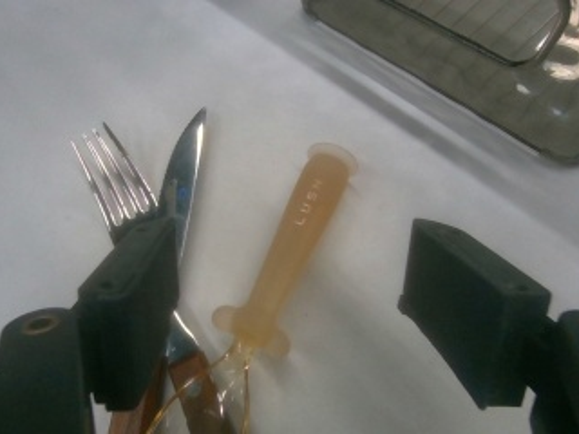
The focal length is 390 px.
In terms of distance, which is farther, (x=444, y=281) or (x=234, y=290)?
(x=234, y=290)

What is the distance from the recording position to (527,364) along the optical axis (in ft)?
0.24

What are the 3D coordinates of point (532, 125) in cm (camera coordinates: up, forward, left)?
(3.5, 15.6, -9.1)

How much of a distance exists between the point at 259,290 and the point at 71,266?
0.286 ft

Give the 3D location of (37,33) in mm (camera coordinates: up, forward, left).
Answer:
(111, 224, 152)

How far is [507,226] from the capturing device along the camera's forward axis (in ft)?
0.51

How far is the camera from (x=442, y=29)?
6.06 inches

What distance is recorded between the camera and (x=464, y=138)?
0.17 meters

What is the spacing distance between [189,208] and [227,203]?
0.02 m

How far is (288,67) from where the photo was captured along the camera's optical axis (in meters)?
0.20

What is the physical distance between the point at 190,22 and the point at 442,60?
135mm

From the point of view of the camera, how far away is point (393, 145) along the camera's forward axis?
0.17 meters

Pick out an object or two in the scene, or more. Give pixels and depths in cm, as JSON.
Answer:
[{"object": "tan handle", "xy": [297, 237], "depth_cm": 14.2}, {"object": "fork", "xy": [111, 183], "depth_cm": 17.6}]

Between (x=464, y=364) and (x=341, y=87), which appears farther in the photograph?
(x=341, y=87)

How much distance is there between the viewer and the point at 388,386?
0.14 metres

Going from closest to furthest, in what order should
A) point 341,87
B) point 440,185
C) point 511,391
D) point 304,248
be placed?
point 511,391 → point 304,248 → point 440,185 → point 341,87

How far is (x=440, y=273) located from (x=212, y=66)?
6.35 inches

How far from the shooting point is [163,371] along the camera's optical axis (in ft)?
0.45
